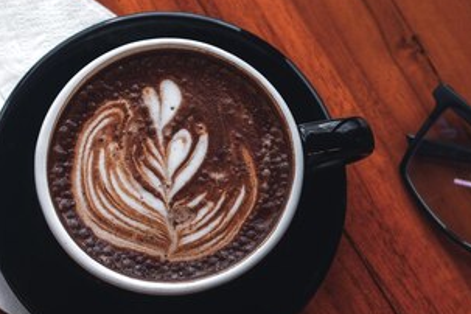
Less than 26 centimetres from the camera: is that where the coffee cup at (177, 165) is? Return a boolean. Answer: False
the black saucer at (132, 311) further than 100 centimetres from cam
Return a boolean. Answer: False
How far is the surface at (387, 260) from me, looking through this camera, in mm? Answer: 551 millimetres
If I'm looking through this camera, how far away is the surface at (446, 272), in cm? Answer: 55 centimetres
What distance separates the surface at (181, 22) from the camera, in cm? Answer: 54 centimetres
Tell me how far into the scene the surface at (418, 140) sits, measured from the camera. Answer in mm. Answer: 553 millimetres
